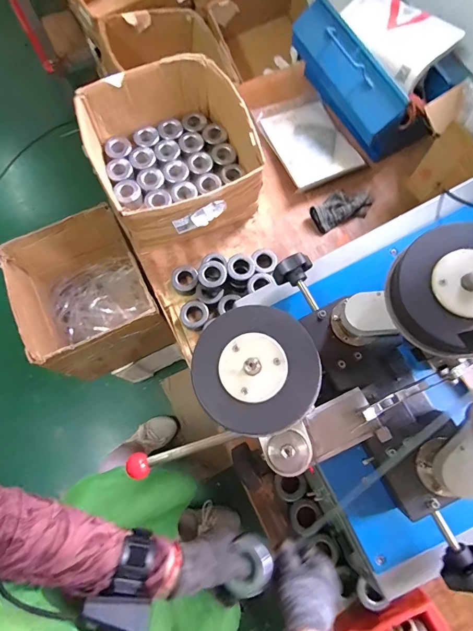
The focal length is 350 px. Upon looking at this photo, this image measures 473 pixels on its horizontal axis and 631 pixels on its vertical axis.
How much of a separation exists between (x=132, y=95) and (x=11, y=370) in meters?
1.115

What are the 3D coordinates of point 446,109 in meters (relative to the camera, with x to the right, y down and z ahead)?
(0.440, -0.430, 0.741)

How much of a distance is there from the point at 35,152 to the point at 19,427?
1231 millimetres

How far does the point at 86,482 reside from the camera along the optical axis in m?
0.643

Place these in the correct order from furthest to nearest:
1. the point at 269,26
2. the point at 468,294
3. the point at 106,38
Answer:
the point at 269,26, the point at 106,38, the point at 468,294

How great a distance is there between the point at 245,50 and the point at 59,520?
1.485 metres

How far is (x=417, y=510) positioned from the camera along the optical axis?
45.5cm

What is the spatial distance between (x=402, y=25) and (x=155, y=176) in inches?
24.78

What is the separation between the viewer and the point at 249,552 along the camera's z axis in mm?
465

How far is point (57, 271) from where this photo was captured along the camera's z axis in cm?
100.1

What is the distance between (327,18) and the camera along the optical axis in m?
0.768

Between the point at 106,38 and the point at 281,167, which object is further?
the point at 106,38

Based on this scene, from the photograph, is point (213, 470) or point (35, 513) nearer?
point (35, 513)

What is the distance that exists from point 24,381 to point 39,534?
120.3cm

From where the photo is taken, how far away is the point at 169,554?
0.404 metres

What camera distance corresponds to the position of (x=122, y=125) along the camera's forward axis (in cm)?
85.4

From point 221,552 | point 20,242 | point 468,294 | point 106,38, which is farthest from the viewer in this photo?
point 106,38

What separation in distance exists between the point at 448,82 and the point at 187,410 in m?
1.206

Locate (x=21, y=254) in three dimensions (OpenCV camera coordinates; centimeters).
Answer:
(-53.5, -15.2, 88.2)

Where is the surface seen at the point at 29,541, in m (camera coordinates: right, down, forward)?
(-0.199, 0.217, 0.341)

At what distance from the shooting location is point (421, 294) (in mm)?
372

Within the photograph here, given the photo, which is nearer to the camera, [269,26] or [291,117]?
[291,117]

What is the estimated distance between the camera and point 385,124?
758 mm
